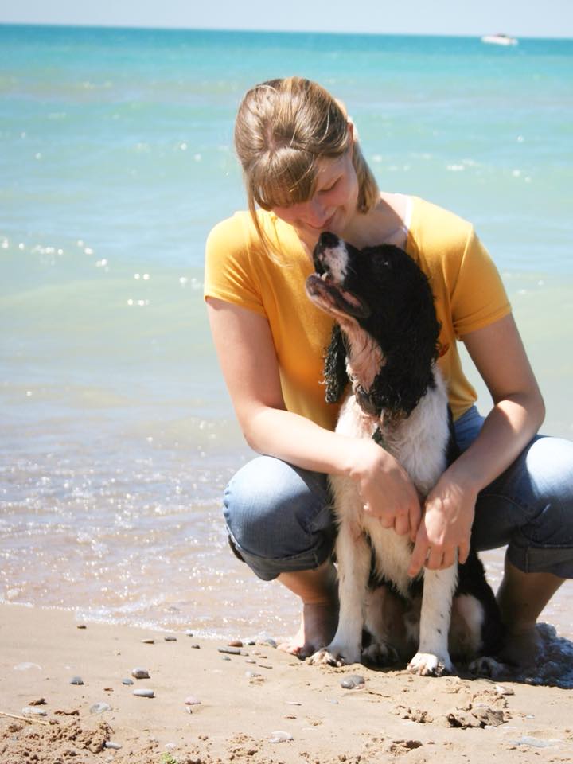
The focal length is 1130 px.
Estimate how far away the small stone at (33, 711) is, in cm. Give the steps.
Edge pixels: (22, 710), (47, 711)
True size ≈ 5.6 cm
Apparent size = sqrt((47 - 22)^2 + (711 - 710)^2) = 25 px
Depth = focal length * true size / apparent size = 1130 * 5.6 / 25 = 253.1 cm
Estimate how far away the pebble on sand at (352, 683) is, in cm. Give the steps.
Edge pixels: (339, 684), (365, 680)
True size ≈ 6.7 cm
Apparent size = sqrt((365 - 339)^2 + (684 - 680)^2) = 26 px
Depth = focal length * true size / apparent size = 1130 * 6.7 / 26 = 291.2 cm
